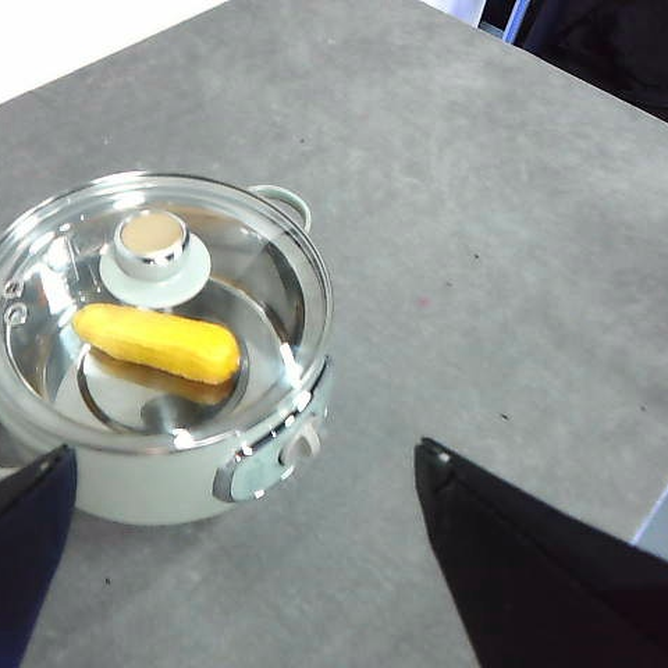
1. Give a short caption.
Lidded pot on a table
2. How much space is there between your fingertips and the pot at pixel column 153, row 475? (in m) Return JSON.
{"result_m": 0.259}
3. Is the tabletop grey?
Yes, it's grey.
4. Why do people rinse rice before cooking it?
Rinsing washes off loose starch so the grains stick together less.
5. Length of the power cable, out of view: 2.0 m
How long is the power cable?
2.0 m
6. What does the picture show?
A pale electric pot with a clear lid and a long yellow item inside sits on a grey table, with dark gripper fingers at the bottom edge.
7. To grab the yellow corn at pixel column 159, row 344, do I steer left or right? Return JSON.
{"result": "left"}
